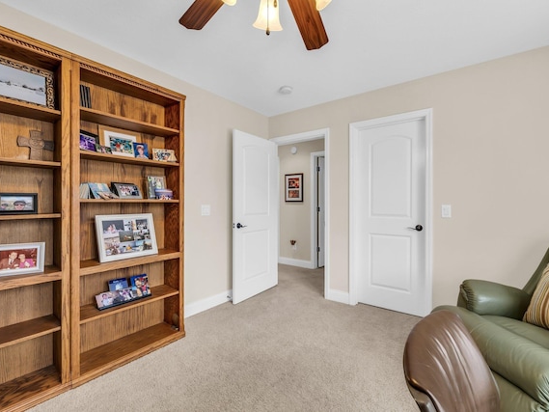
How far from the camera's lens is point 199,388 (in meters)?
1.72

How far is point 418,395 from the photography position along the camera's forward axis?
0.56 metres

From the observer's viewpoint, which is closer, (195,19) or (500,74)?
(195,19)

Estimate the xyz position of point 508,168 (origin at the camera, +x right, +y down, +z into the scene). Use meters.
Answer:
(2.01, -0.32, 2.23)

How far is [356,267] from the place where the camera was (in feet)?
10.1

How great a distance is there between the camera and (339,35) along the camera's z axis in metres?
1.98

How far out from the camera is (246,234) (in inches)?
128

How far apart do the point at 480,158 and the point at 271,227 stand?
2.40 metres

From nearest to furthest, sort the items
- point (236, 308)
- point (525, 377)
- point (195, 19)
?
point (525, 377) < point (195, 19) < point (236, 308)

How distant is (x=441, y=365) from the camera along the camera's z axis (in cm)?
68

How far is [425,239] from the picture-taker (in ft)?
8.77

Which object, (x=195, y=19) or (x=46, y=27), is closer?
(x=195, y=19)

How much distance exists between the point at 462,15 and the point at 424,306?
2.49 m

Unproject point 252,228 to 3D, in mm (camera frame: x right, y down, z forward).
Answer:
(-278, 277, 3322)

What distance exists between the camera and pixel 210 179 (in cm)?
303

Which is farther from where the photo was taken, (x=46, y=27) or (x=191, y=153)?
(x=191, y=153)

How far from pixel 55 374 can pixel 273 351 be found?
1.49 m

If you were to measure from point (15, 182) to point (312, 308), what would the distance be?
2.78m

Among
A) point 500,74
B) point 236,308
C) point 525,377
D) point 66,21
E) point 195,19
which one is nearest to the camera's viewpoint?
point 525,377

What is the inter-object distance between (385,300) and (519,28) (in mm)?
2636

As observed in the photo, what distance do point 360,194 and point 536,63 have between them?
1.82m

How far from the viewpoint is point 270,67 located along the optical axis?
248 centimetres

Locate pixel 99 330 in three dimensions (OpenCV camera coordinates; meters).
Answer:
(-1.39, 0.99, 2.14)
